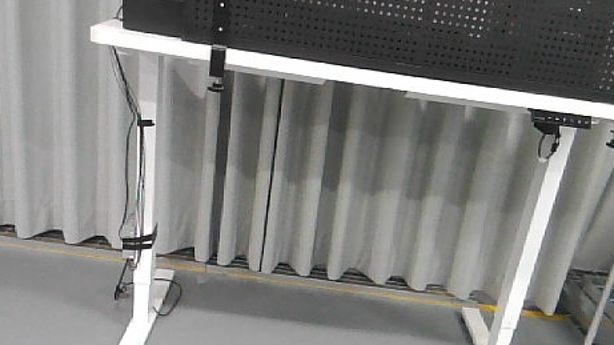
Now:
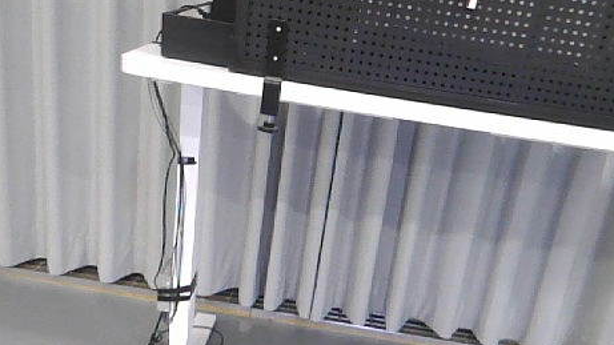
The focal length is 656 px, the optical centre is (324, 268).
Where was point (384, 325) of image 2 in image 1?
[326, 276]
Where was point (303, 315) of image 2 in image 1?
[253, 268]
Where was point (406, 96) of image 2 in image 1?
[331, 61]
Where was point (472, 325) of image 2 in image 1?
[402, 273]
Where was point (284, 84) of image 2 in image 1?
[229, 51]
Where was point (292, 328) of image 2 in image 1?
[244, 280]
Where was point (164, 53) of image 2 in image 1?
[125, 26]
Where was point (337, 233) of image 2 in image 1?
[281, 194]
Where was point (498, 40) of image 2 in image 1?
[401, 14]
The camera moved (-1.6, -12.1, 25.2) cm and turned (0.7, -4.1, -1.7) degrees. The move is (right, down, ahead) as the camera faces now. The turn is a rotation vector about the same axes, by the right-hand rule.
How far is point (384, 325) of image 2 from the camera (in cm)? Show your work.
In image 1: (326, 276)
Lens distortion: small
Without the rotation = (326, 276) rotated by (-0.7, 4.1, 1.7) degrees = (373, 285)
Disparity in y = 285 - 325 = -40 px
Pixels from centre = 285 - 268 = 17 px
Depth = (focal length * move down - pixels from centre * move ahead) / disparity = (656 * (-12.1) - 17 * 25.2) / (-40) = (-7937.6 - 428.4) / (-40) = -8366 / (-40) = 209.2 cm
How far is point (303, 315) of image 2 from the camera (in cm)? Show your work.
In image 1: (253, 268)
Lens distortion: small
Without the rotation = (253, 268) rotated by (-0.7, 4.1, 1.7) degrees = (300, 275)
Disparity in y = 275 - 315 = -40 px
Pixels from centre = 275 - 268 = 7 px
Depth = (focal length * move down - pixels from centre * move ahead) / disparity = (656 * (-12.1) - 7 * 25.2) / (-40) = (-7937.6 - 176.4) / (-40) = -8114 / (-40) = 202.8 cm
